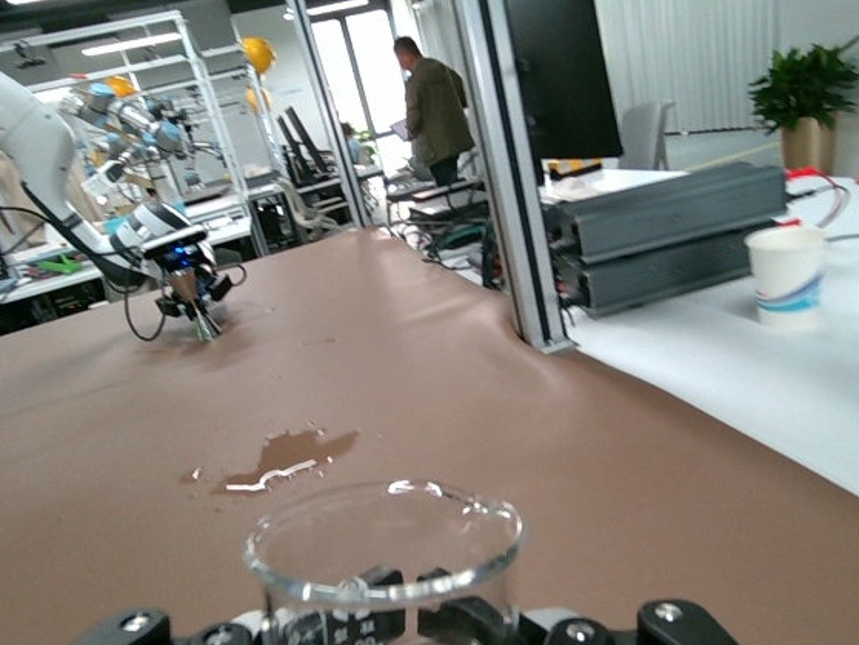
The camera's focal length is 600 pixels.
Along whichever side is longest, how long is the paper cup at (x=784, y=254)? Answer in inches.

It's about 3.8 in long.

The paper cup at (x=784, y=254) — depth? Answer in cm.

Close to 54.2 cm.

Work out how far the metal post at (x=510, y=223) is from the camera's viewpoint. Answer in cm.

Close to 58.0 cm.

